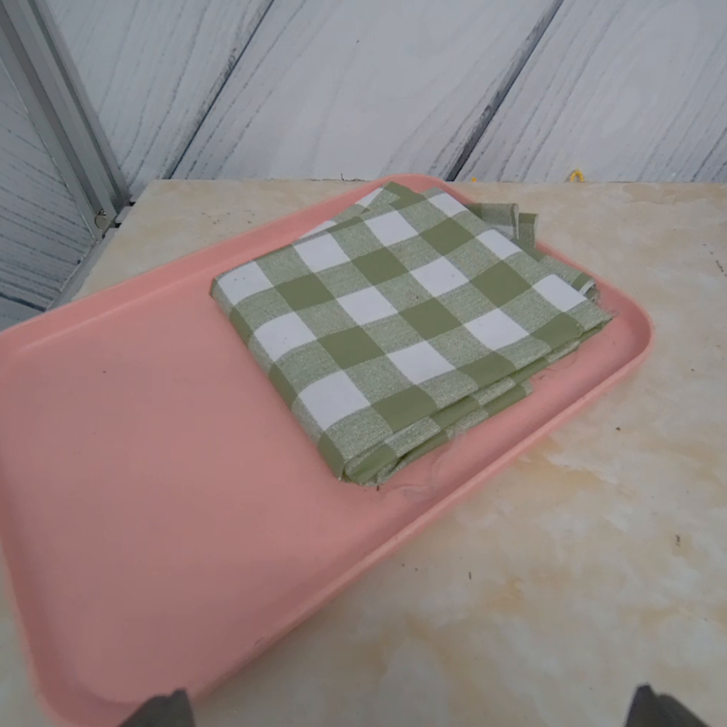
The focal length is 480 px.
Input: Measure how far the green checked cloth located at (401, 320) sits above or below the gripper's centerline in the wrist view.
Output: 23 mm up
Input: How far is the pink tray located at (179, 527) from the end effector fingertips?
Output: roughly 138 mm
Input: For the green checked cloth located at (401, 320), what's the left/right correction for the gripper?
Output: 3 mm to the right
Input: If the end effector travels 400 mm straight along where it's pointed, does it stop short of the green checked cloth located at (401, 320)?
Output: no
